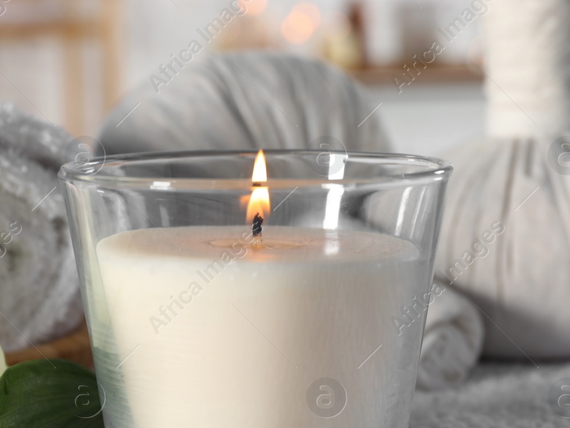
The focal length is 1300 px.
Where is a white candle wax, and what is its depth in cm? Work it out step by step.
Location: (261, 348)
Opposite edges: (93, 331), (415, 366)
Apparent size = sqrt((415 - 93)^2 + (366 - 331)^2) = 324 px
Physical size: about 7.2 cm
Depth = focal length * physical size / apparent size = 1300 * 7.2 / 324 = 28.9 cm
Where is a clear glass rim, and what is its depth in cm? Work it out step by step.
Location: (371, 158)
Opposite edges: (58, 172), (452, 169)
Apparent size = sqrt((452 - 58)^2 + (172 - 169)^2) = 394 px
Physical size: about 9.0 cm
Depth = focal length * physical size / apparent size = 1300 * 9.0 / 394 = 29.7 cm
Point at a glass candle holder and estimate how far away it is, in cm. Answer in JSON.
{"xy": [257, 330], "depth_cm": 28.4}
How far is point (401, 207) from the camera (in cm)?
29.2
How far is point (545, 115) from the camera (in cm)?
48.0
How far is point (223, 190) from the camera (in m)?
0.28
